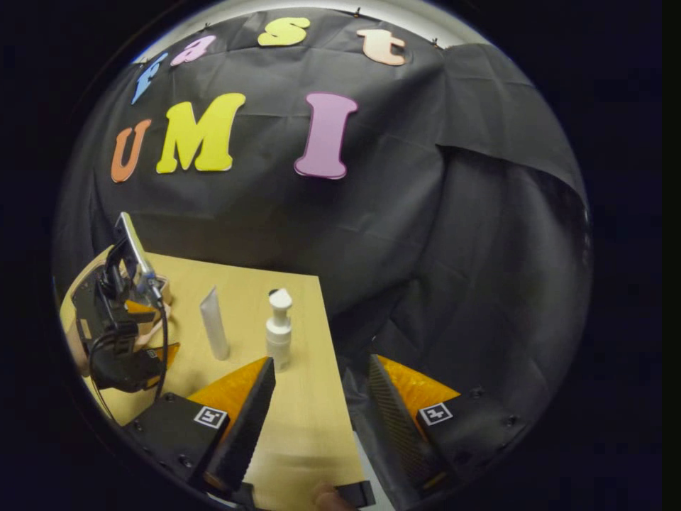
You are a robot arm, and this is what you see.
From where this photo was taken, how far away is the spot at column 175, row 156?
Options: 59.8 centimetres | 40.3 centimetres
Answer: 59.8 centimetres
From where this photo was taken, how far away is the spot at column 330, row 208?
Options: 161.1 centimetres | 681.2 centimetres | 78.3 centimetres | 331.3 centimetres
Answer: 78.3 centimetres
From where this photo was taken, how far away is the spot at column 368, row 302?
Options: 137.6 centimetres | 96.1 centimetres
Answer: 96.1 centimetres
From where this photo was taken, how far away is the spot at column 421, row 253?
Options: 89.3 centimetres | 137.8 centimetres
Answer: 89.3 centimetres
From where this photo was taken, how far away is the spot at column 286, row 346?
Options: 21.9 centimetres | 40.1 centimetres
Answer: 40.1 centimetres
